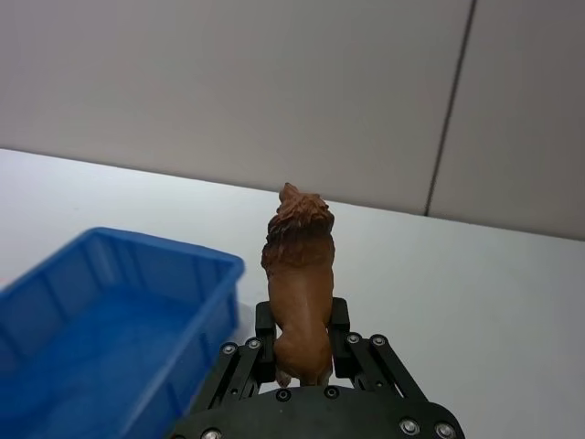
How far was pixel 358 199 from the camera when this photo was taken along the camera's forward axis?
21.51 inches

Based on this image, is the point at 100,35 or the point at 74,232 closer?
the point at 74,232

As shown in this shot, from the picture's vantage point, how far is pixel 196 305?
0.372 m

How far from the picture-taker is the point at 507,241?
46.4 centimetres

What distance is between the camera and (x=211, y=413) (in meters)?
0.106

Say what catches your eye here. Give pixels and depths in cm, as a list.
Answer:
- lion (299, 275): 15.6 cm

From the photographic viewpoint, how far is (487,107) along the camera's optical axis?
0.425 meters

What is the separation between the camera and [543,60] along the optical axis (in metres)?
0.384

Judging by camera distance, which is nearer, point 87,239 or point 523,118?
point 87,239

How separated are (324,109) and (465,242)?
257mm

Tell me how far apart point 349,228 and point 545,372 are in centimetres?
26.0

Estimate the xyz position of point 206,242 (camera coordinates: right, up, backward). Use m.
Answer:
(-0.110, -0.030, -0.468)

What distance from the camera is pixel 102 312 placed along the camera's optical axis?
365 millimetres

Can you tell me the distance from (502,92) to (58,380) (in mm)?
537

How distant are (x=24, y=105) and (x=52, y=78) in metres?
0.109

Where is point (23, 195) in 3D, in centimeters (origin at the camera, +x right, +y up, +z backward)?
(-42.6, 3.9, -56.8)

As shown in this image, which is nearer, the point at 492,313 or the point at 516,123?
the point at 492,313

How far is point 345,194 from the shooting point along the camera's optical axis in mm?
549
